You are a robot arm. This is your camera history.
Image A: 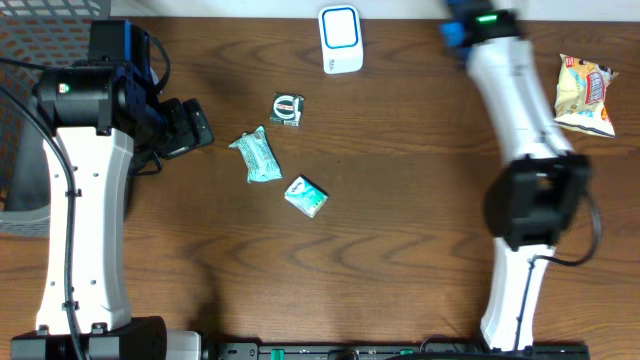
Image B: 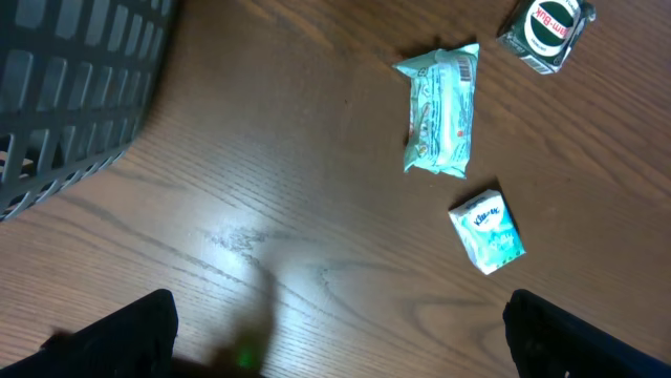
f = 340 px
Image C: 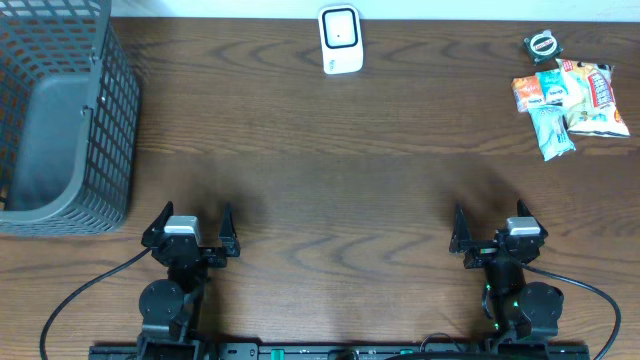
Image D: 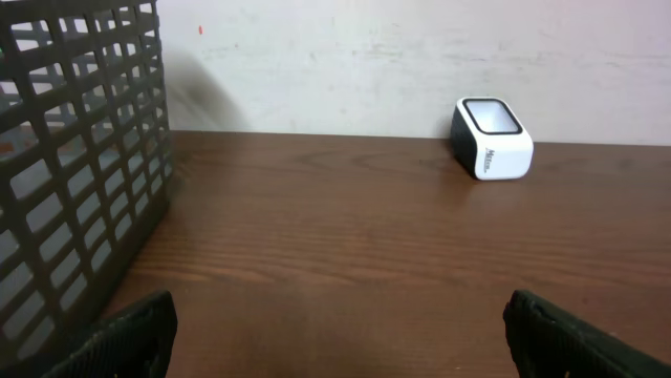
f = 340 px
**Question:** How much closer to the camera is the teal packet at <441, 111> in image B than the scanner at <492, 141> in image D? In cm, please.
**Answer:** 15.5 cm

